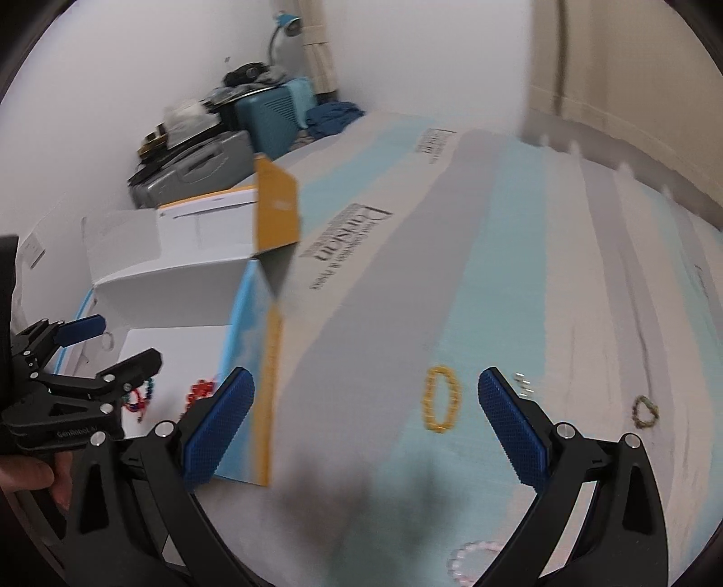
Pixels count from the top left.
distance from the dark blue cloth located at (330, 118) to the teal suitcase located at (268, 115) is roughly 26.5 cm
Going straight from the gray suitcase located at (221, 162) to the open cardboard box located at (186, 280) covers 66.9 cm.
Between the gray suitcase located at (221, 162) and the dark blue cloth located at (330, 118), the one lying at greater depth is the dark blue cloth.
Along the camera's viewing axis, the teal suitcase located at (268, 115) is 83.0 cm out.
